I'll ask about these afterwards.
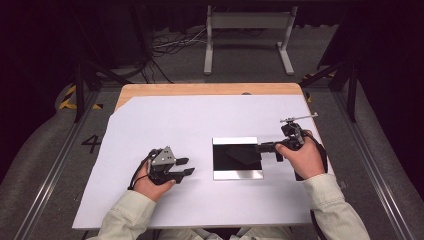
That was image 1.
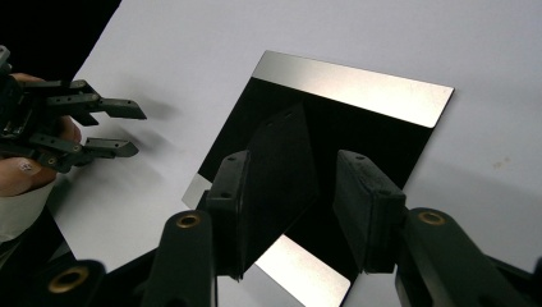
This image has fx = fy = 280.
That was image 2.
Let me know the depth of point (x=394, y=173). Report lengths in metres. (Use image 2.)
~0.167 meters
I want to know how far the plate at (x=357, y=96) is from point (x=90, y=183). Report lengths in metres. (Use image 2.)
~0.328 meters
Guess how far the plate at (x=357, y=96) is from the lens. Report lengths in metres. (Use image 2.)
~0.195 meters
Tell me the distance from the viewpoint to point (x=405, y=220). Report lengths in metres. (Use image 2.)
~0.070 meters
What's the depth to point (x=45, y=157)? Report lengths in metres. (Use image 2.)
~0.250 meters
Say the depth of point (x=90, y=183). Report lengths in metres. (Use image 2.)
~0.341 meters
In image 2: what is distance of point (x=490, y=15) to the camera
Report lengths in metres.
~0.173 meters
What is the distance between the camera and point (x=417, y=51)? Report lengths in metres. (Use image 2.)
~0.188 meters
